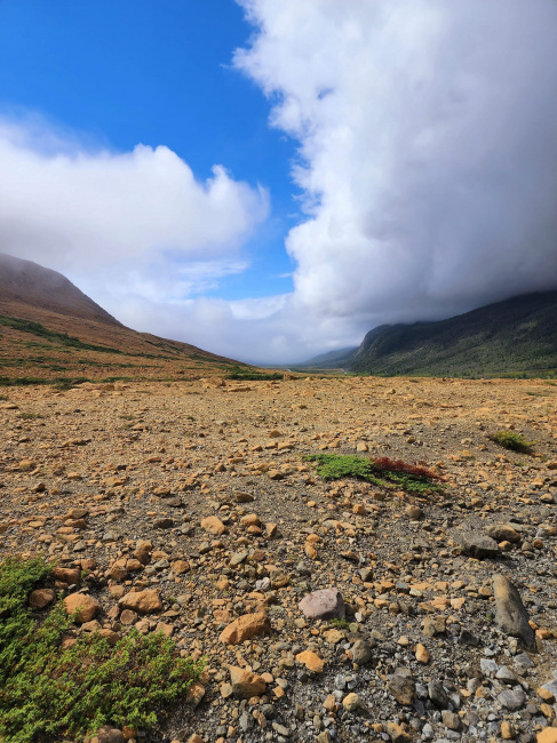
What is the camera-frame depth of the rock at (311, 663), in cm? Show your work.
Edges: (298, 653), (322, 671)
Real size parallel to the image plane ~ 32.3 cm
Apparent size = sqrt((322 - 298)**2 + (671 - 653)**2) = 30 px
Focal length ~ 340 px
Distance from the camera = focal length * real size / apparent size = 340 * 32.3 / 30 = 366.1 cm
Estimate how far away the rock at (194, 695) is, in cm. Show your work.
Edges: (201, 684), (188, 703)
Real size parallel to the image plane ~ 22.2 cm
Apparent size = sqrt((201 - 188)**2 + (703 - 684)**2) = 23 px
Distance from the camera = focal length * real size / apparent size = 340 * 22.2 / 23 = 328.2 cm
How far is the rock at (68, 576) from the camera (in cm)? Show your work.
Edges: (51, 573), (80, 575)
Real size parallel to the image plane ~ 39.0 cm
Apparent size = sqrt((80 - 51)**2 + (575 - 573)**2) = 29 px
Distance from the camera = focal length * real size / apparent size = 340 * 39.0 / 29 = 457.2 cm
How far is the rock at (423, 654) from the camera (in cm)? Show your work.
Edges: (417, 643), (426, 664)
Real size parallel to the image plane ~ 25.5 cm
Apparent size = sqrt((426 - 417)**2 + (664 - 643)**2) = 23 px
Distance from the camera = focal length * real size / apparent size = 340 * 25.5 / 23 = 377.0 cm
